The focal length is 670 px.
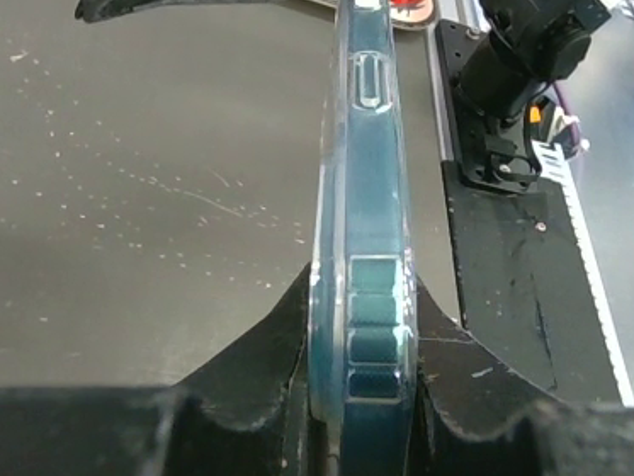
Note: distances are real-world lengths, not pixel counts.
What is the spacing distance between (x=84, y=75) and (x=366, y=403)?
416 millimetres

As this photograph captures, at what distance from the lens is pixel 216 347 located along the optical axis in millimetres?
374

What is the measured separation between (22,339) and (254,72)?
257 mm

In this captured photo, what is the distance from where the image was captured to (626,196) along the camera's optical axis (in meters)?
0.580

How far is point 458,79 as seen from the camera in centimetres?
56.6

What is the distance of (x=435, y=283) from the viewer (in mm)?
454

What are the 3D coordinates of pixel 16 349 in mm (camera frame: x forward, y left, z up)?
(337, 147, -54)

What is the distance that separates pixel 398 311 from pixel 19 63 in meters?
0.421

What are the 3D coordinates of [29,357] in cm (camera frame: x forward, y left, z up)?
(33.7, 14.0, -5.8)

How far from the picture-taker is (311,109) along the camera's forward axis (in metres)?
0.501

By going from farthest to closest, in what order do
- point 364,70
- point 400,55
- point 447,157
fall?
point 400,55 > point 447,157 > point 364,70

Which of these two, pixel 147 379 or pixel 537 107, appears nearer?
pixel 147 379

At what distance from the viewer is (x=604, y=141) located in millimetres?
615

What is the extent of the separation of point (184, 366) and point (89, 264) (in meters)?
0.078

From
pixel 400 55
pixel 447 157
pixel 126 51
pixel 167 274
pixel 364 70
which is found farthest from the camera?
pixel 400 55

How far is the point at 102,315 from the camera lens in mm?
361

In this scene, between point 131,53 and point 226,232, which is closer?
point 226,232

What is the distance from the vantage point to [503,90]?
1.716 feet

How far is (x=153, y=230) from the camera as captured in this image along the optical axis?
1.308 feet

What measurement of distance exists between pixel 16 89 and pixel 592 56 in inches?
22.50

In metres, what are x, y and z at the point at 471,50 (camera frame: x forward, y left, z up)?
(0.602, -0.144, 0.175)

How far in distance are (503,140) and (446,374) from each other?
19.15 inches

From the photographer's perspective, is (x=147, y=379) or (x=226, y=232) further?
(x=226, y=232)
